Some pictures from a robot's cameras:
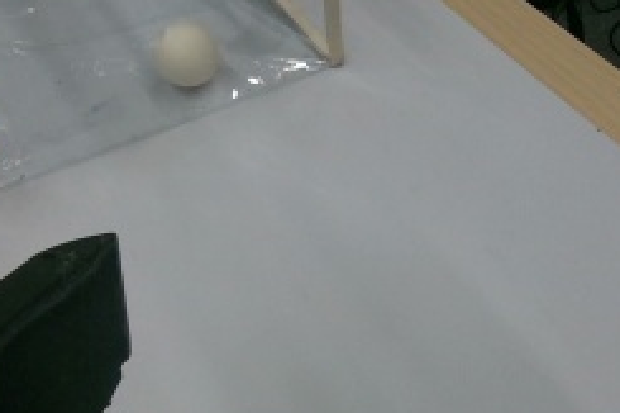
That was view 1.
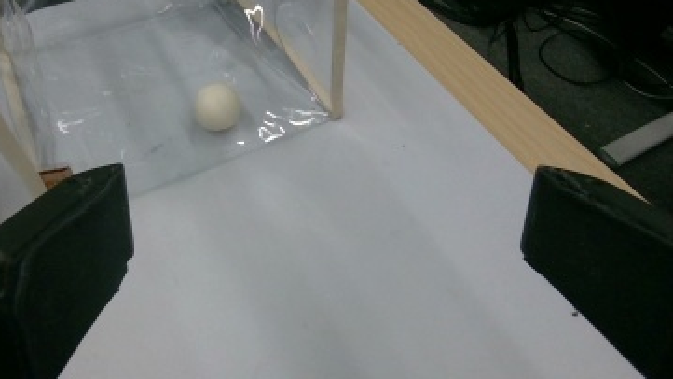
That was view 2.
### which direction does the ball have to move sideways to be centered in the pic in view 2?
Right

